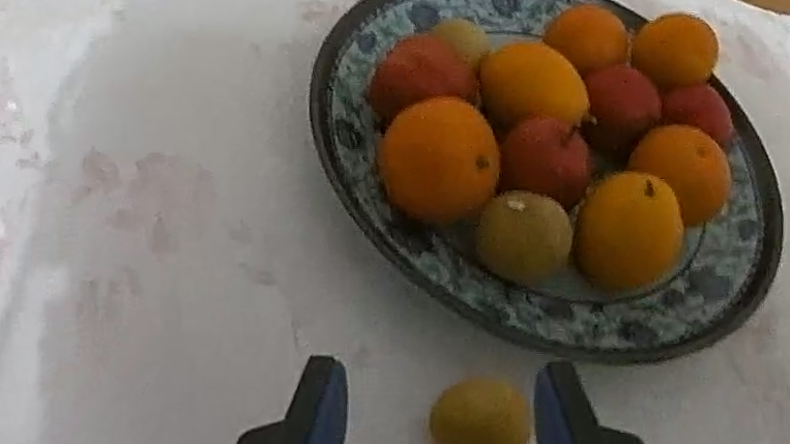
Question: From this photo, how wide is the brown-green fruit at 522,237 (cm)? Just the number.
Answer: 2.7

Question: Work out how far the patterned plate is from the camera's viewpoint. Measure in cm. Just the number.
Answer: 20.5

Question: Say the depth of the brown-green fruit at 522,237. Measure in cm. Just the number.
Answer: 17.2

